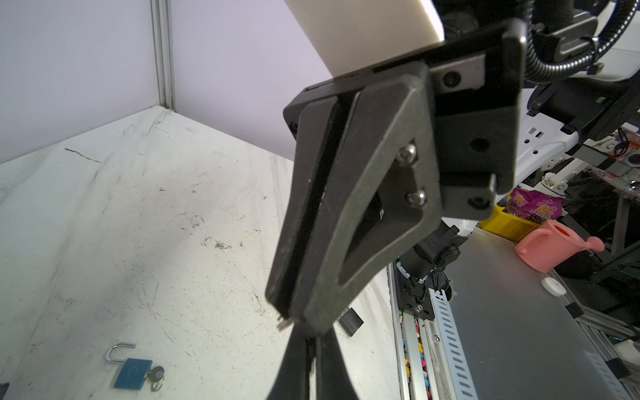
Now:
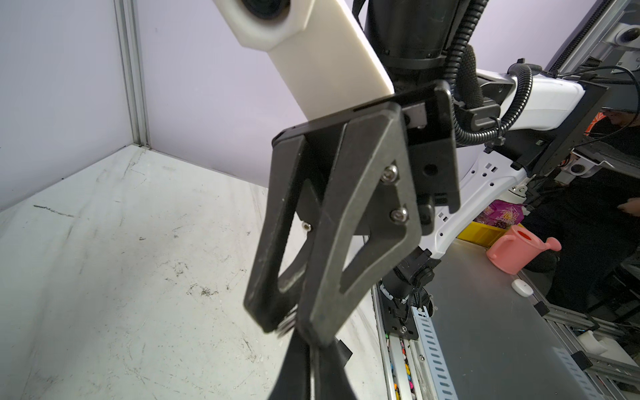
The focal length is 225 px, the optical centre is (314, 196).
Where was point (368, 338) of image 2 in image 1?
[380, 311]
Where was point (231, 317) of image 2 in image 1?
[243, 272]
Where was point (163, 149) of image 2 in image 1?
[186, 113]
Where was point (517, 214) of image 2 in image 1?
[555, 209]
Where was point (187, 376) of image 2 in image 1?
[197, 318]
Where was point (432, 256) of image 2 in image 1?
[459, 233]
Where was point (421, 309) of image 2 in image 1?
[439, 292]
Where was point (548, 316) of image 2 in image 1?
[581, 318]
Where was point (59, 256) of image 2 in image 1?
[84, 195]
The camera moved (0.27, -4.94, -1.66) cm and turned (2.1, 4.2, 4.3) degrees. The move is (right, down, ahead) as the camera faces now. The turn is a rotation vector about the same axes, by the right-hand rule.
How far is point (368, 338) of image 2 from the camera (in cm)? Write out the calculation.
Same point in image 1: (380, 311)
Lens distortion: small, but non-square pixels can throw off triangulation
Depth by eye ≈ 42.2 cm
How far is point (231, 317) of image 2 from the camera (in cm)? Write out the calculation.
Same point in image 1: (243, 272)
Lens distortion: small, but non-square pixels can throw off triangulation
Depth by eye ≈ 37.6 cm
